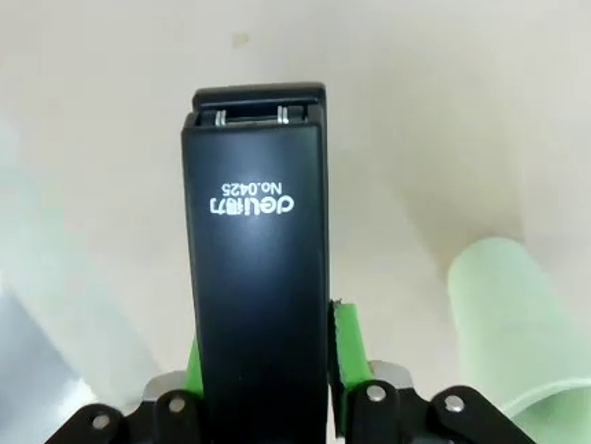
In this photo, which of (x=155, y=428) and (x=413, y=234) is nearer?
(x=155, y=428)

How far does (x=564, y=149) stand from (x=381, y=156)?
13.1cm

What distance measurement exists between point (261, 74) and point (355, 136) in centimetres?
7.2

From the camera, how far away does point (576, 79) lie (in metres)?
0.286

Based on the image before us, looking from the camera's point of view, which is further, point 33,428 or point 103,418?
point 33,428

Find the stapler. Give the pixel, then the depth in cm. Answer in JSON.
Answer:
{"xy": [256, 283], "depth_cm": 10.5}

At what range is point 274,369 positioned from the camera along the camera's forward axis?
0.110m

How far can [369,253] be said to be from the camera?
356 mm

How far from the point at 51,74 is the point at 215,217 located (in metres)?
0.274

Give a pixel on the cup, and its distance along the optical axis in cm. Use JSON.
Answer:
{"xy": [535, 342], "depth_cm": 22.9}

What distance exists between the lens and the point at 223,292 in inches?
4.17

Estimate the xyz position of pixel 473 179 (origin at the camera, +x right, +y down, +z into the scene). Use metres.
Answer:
(0.122, -0.028, 0.325)

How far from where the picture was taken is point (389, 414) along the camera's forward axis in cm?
9.9

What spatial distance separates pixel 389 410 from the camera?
100 mm

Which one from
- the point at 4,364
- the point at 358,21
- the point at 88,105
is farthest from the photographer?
the point at 4,364

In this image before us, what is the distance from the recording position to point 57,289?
147.4 centimetres

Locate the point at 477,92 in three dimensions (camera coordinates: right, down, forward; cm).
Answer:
(11.8, -8.1, 29.7)

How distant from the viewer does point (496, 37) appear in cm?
27.9

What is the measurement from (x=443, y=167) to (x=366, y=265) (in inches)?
3.62
